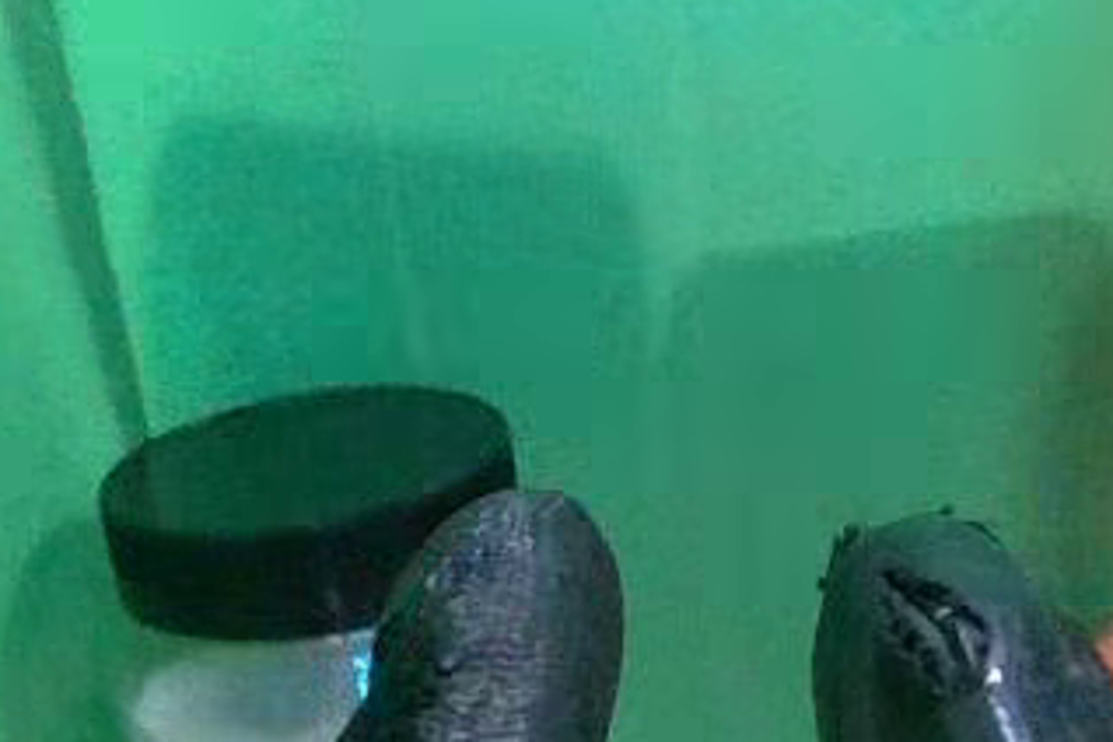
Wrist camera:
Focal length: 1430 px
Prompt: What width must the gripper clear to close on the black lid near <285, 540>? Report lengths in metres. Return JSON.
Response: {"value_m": 0.099}

